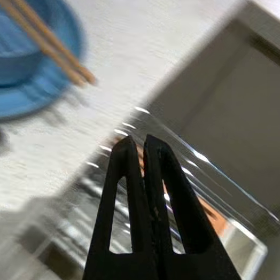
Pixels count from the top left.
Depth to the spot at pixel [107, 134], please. 34.9cm
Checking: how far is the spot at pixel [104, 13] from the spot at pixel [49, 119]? 17.9cm
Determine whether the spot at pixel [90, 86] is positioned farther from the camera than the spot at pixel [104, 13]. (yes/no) no
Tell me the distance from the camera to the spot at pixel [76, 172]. 31.7cm
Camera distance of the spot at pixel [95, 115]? 35.7cm
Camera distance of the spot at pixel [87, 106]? 36.0cm
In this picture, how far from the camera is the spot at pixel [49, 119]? 33.7cm
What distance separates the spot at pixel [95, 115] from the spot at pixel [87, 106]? 1.4cm
